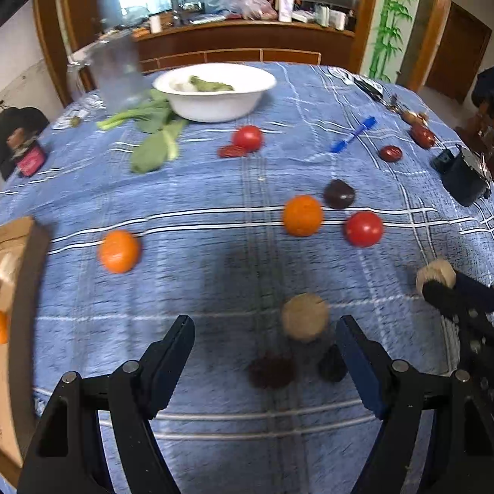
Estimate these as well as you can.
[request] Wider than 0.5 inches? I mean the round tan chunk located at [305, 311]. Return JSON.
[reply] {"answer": true}
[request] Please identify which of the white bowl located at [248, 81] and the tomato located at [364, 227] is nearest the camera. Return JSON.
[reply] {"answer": "tomato"}
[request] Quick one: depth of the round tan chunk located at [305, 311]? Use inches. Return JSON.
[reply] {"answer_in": 5.3}
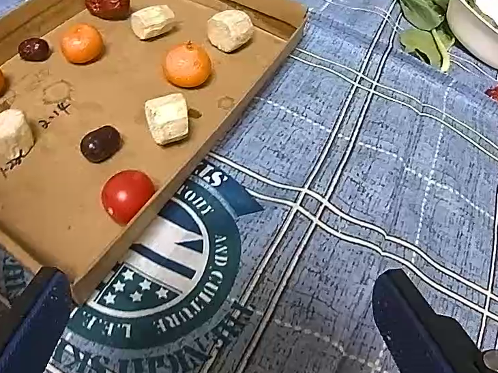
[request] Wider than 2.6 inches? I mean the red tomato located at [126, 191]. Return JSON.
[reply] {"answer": false}
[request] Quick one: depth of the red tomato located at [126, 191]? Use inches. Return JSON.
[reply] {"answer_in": 8.8}
